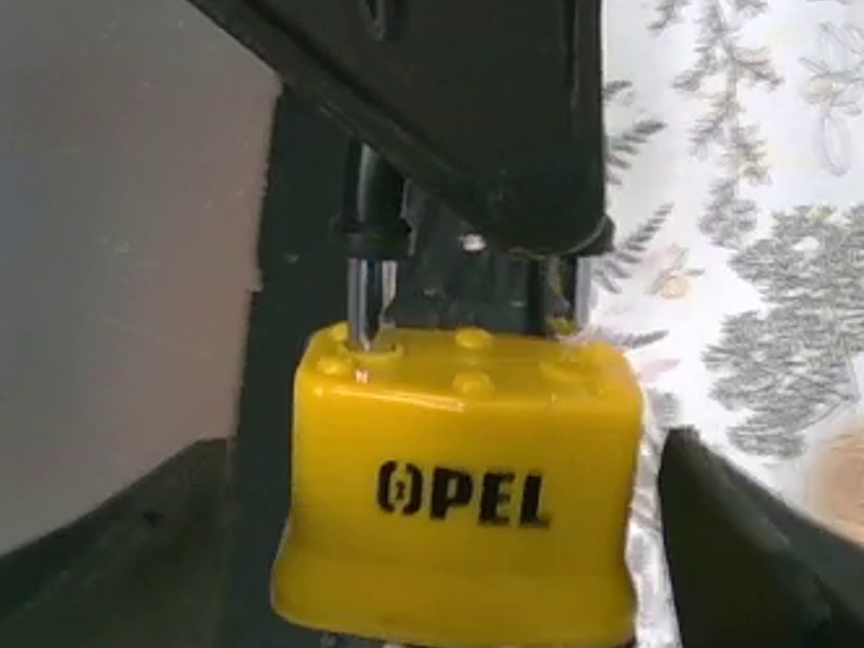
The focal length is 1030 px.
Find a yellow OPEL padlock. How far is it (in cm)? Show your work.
Position in the image: (464, 456)
Edge pixels: (293, 483), (631, 496)
Size in pixels = √((631 − 293)² + (496 − 483)²) = 338 px
Actual size ≈ 4.2 cm
Depth = focal length × actual size ÷ size in pixels = 1030 × 4.2 ÷ 338 = 12.8 cm
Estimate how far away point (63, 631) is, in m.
0.085
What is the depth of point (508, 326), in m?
0.369
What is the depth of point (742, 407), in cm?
33.1
